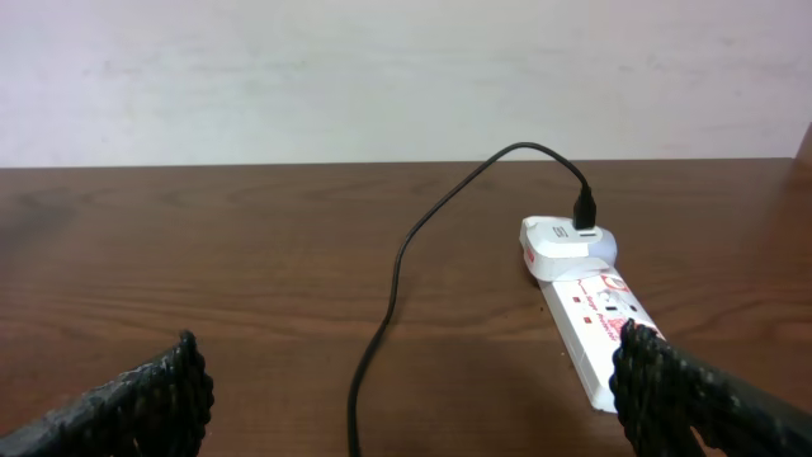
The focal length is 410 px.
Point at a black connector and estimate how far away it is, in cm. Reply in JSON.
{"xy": [585, 210], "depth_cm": 33.3}
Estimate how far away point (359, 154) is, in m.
0.610
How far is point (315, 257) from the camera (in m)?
0.416
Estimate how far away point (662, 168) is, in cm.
58.0
